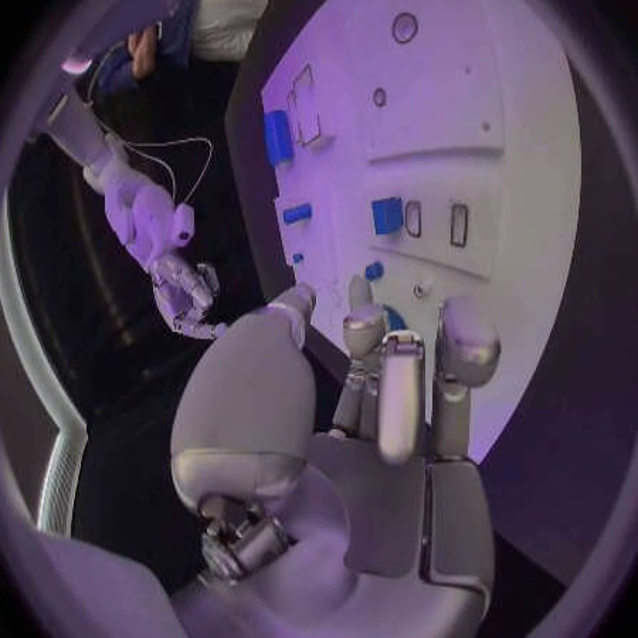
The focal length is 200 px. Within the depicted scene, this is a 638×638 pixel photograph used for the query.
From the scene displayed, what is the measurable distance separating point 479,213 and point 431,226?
0.124ft

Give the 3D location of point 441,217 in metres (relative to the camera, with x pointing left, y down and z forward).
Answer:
(-0.086, -0.058, 0.111)

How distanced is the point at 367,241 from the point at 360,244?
1.2 cm

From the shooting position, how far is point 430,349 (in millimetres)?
168

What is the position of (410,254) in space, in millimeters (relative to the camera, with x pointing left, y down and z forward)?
(-77, -44, 148)

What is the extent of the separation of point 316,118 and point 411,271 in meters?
0.153

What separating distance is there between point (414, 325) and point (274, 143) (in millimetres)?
257

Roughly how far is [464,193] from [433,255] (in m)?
0.046

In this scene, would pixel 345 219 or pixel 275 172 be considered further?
pixel 275 172

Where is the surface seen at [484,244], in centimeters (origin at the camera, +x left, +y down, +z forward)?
(-10.6, -3.9, 9.2)

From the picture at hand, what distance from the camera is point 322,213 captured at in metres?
0.234

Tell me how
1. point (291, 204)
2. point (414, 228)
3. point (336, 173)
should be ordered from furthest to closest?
point (291, 204) > point (336, 173) > point (414, 228)

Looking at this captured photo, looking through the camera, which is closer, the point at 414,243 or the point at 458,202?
the point at 458,202

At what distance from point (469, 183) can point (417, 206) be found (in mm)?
43

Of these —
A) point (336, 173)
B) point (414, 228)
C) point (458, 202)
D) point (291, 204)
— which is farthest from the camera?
point (291, 204)

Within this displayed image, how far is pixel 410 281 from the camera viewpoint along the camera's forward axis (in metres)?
0.165

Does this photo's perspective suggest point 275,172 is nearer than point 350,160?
No

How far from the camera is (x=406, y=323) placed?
18.7cm

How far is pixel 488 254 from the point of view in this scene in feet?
0.300

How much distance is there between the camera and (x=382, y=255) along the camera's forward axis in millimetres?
183

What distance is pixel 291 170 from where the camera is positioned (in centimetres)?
26.0

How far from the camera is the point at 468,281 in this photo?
11.5cm

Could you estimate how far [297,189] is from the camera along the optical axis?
10.46 inches
